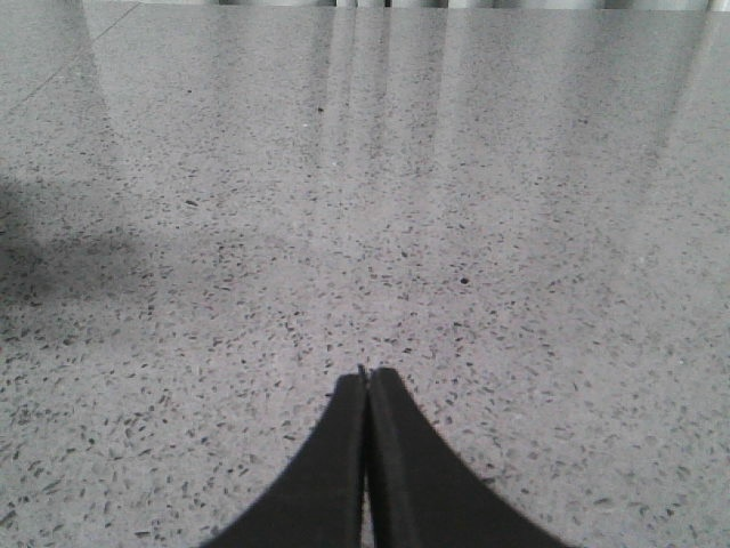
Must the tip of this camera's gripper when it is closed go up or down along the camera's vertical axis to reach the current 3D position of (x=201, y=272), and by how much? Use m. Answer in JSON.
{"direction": "up", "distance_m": 0.028}

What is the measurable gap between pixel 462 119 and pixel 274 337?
8.24 inches

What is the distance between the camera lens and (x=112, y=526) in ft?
0.456

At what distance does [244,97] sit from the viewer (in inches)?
14.29

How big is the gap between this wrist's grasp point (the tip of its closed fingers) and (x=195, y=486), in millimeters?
62

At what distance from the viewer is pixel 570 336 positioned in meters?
0.196

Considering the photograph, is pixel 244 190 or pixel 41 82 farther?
pixel 41 82

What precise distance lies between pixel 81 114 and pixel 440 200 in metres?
0.223

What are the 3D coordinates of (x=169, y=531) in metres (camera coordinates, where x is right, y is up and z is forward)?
(-0.049, -0.066, 0.138)

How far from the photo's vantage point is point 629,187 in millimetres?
281

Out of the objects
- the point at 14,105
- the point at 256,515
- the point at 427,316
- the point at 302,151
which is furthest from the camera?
the point at 14,105

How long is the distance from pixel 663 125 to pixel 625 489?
262 millimetres

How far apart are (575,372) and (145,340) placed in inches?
5.63

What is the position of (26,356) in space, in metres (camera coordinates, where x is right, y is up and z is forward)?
(-0.111, -0.031, 0.182)

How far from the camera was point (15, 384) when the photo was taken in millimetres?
173

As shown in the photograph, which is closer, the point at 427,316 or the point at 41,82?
the point at 427,316

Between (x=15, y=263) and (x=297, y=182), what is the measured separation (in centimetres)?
12.4

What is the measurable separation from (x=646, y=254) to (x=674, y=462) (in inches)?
4.08

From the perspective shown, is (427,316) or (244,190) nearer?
(427,316)

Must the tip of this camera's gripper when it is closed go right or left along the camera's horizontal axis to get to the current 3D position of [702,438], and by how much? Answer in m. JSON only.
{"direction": "right", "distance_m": 0.096}

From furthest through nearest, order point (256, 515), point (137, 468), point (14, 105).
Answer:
point (14, 105) > point (137, 468) > point (256, 515)

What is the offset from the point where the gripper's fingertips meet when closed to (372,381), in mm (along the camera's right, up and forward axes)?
(0, 9, -10)

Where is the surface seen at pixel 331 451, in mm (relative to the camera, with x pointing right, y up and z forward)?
(-6, -28, 83)

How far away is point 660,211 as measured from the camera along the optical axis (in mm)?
264

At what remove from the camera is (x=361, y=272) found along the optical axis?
22.1 centimetres

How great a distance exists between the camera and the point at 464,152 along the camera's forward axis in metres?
0.308

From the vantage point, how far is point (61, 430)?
0.525 feet
